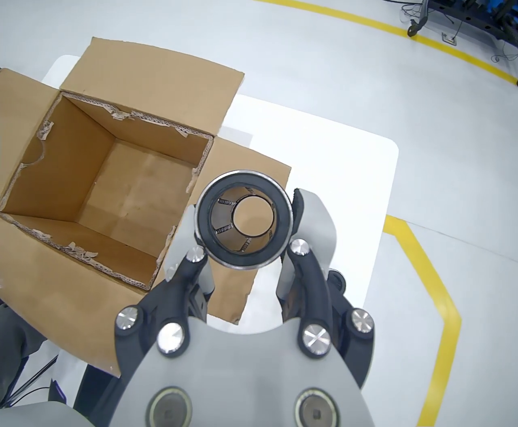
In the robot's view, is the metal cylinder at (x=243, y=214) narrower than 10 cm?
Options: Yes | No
Yes

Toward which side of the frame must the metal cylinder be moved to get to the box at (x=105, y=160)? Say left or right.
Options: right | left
left

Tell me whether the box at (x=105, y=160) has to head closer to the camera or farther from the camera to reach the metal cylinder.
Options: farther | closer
closer

